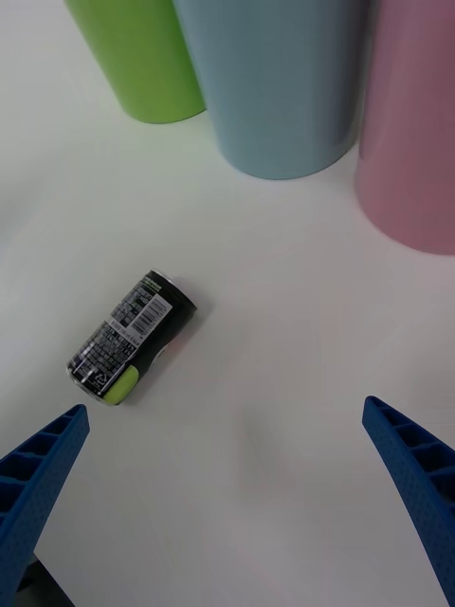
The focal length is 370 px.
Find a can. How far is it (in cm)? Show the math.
Position in the image: (133, 337)
Edge pixels: (86, 391), (177, 288)
Span in pixels = √((177 - 86)² + (391 - 288)²) = 137 px
Actual span ≈ 10.2 cm
Depth = focal length × actual span / span in pixels = 370 × 10.2 / 137 = 27.5 cm
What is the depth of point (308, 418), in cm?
27.9
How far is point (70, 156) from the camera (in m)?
0.445
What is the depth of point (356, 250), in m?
0.324
